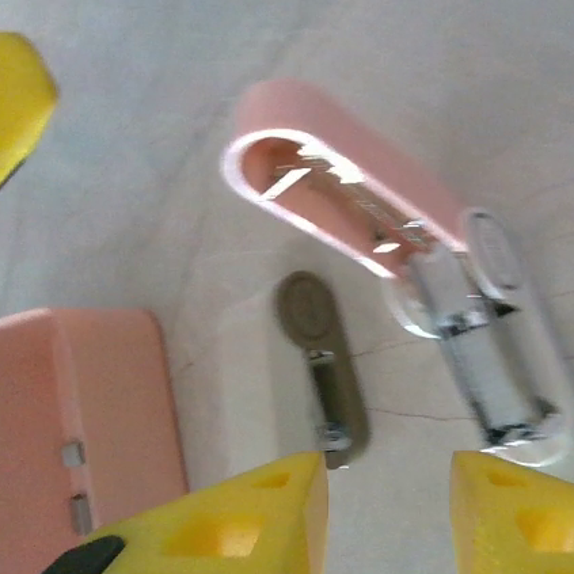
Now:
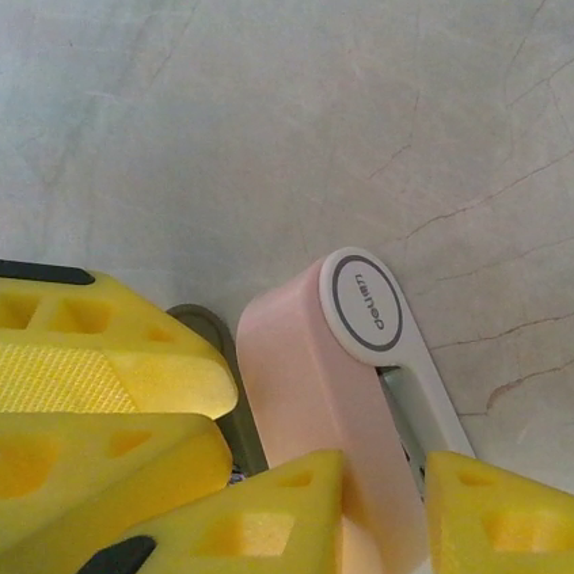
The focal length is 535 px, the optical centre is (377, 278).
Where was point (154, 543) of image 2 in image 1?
on the gripper
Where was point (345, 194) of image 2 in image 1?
[464, 174]
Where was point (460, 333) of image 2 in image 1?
[566, 288]
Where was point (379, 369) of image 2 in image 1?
[501, 310]
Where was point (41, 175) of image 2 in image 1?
[160, 173]
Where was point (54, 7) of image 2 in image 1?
[198, 29]
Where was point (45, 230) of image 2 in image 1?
[156, 221]
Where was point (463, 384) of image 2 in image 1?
[566, 334]
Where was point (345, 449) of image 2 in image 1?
moved
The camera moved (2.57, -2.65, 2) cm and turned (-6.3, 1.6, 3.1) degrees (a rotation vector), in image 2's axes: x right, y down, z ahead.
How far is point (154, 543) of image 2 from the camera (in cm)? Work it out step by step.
Match in image 1: it moves with the camera, so can't triangulate
Depth by eye ≈ 6.2 cm
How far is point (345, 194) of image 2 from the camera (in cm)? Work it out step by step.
Match in image 1: (464, 174)
Lens distortion: small
With the camera's turn undone = (464, 174) rotated by (6.3, -1.6, -3.1) degrees = (443, 108)
Parallax in x = 443 − 345 = 98 px
Pixels from centre = 443 − 377 = 66 px
Depth = (focal length × move right − pixels from centre × move ahead) / parallax = (535 × 2.57 − 66 × 2) / 98 = (1374.95 − 132) / 98 = 1242.95 / 98 = 12.7 cm
